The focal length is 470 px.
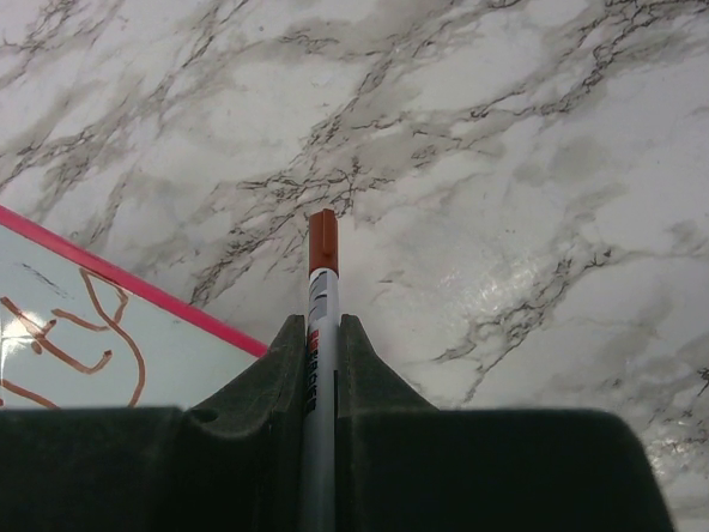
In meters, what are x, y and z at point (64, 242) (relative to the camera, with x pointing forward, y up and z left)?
(0.186, 0.009, 0.117)

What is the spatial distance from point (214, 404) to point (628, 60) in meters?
0.271

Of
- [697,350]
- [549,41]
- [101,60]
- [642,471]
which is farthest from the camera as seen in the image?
[101,60]

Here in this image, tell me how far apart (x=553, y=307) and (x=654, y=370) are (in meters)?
0.051

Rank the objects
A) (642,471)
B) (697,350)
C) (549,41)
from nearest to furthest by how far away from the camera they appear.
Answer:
1. (642,471)
2. (697,350)
3. (549,41)

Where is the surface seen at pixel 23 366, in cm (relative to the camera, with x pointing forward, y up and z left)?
(18.4, -4.0, 13.3)

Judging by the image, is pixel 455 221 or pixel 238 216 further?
pixel 238 216

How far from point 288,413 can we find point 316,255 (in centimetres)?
10.1

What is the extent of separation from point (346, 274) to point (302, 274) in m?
0.026

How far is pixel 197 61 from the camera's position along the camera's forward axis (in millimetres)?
326

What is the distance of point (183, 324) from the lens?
196 millimetres

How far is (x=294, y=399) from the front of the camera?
0.294ft

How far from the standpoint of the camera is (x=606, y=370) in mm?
220

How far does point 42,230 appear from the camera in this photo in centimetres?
18.4

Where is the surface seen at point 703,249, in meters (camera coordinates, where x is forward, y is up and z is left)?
(0.220, 0.008, -0.163)

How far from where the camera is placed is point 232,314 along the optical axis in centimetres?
27.7

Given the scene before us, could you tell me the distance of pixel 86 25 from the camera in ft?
1.198

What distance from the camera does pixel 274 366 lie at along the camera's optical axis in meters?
0.101

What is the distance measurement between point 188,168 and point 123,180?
52mm

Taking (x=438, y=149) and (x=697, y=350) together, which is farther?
(x=438, y=149)

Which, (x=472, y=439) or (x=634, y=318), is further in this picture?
(x=634, y=318)

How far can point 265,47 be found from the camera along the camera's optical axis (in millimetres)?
313

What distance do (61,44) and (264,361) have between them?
1.292ft
